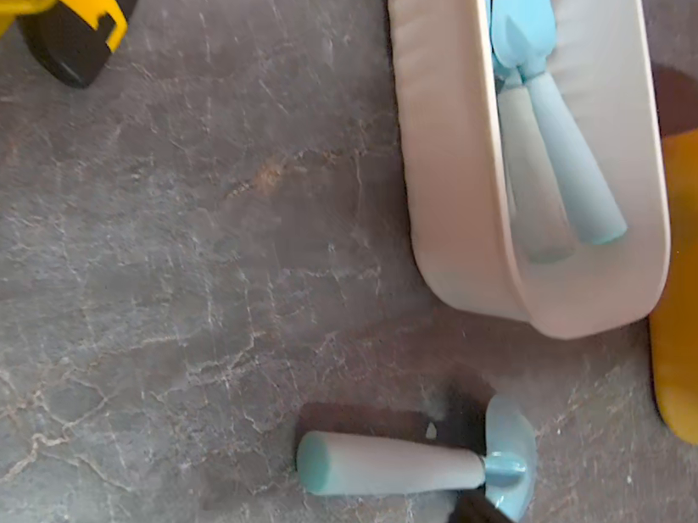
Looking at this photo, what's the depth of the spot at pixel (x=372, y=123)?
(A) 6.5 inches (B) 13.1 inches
B
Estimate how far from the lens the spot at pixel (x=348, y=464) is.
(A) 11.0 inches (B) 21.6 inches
A
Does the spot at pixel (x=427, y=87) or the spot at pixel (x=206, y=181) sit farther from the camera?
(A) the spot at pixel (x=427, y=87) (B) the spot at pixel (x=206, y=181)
A
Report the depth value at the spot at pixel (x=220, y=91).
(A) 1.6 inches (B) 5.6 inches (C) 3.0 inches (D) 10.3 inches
D
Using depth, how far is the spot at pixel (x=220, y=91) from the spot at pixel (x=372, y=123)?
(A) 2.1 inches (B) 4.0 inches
B
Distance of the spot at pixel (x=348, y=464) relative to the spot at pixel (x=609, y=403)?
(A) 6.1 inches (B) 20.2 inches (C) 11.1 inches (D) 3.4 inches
C
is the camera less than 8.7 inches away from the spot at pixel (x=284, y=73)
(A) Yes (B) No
B
